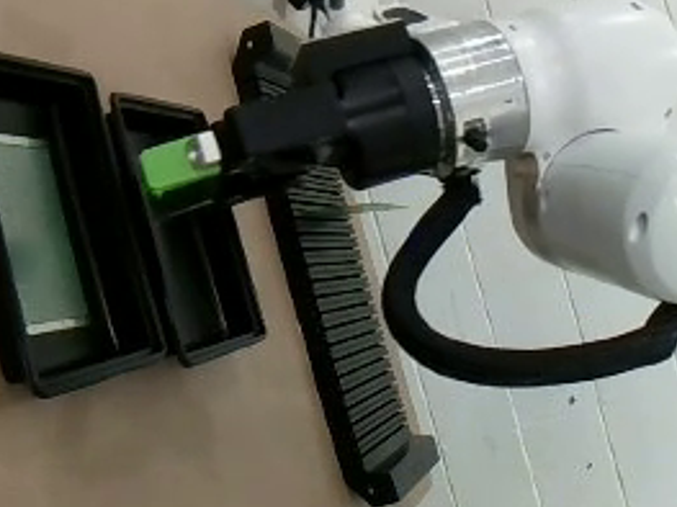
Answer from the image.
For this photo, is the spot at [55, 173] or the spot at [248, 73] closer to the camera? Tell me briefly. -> Going with the spot at [55, 173].
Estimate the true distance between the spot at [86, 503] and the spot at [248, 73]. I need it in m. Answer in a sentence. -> I get 0.50 m.
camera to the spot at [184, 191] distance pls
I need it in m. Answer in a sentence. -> That's 0.51 m.
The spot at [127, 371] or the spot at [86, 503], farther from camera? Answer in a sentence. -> That's the spot at [127, 371].
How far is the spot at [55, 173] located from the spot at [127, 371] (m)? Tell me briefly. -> Roughly 0.13 m in a straight line.
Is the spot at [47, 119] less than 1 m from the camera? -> yes
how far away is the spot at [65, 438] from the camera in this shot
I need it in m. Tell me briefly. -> Roughly 0.50 m from the viewpoint.
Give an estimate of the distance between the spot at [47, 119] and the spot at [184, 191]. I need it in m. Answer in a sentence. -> My estimate is 0.13 m.
